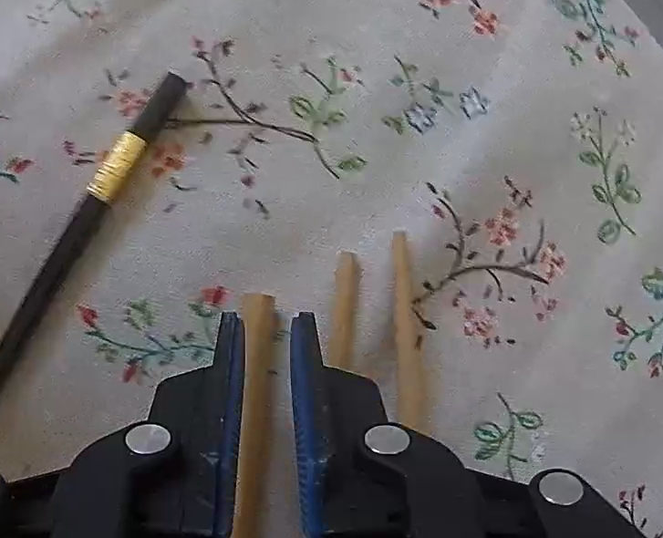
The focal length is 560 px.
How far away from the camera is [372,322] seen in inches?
6.04

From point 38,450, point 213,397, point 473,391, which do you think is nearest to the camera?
point 213,397

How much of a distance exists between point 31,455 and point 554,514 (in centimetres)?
13.0

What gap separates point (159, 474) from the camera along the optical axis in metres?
0.077

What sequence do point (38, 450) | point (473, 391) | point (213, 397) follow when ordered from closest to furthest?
1. point (213, 397)
2. point (38, 450)
3. point (473, 391)

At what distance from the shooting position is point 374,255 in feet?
0.510

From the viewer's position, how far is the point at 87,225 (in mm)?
139

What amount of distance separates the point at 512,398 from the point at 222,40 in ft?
0.450

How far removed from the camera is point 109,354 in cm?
14.0

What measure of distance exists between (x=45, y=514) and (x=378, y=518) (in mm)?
48

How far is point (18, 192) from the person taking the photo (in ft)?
0.459

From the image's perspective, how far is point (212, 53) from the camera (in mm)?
154

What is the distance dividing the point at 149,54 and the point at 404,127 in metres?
0.079

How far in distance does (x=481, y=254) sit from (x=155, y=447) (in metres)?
0.113

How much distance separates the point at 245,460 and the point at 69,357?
0.054 metres

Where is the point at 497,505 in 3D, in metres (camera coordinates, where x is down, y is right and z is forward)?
(0.036, 0.026, 0.078)

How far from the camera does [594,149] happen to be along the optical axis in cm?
17.3

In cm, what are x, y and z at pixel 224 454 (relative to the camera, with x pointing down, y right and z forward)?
(2.9, -1.6, 8.2)

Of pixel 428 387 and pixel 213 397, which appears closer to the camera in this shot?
pixel 213 397

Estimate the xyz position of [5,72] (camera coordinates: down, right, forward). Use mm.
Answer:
(-58, -99, 142)

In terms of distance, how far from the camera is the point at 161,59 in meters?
0.152

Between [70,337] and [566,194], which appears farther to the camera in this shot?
[566,194]
